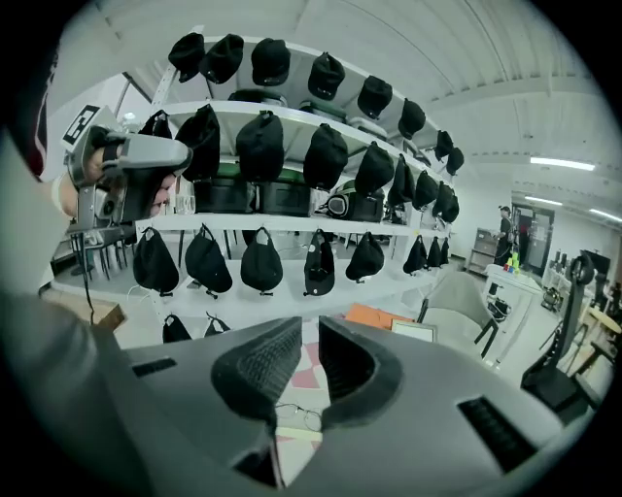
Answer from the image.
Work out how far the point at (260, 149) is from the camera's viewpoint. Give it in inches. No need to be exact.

15

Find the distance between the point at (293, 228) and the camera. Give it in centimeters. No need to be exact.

54

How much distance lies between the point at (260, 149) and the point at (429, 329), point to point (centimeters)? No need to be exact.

73

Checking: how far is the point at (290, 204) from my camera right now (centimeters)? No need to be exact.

71

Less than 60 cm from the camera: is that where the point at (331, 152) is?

Yes

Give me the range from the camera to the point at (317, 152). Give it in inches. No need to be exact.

17

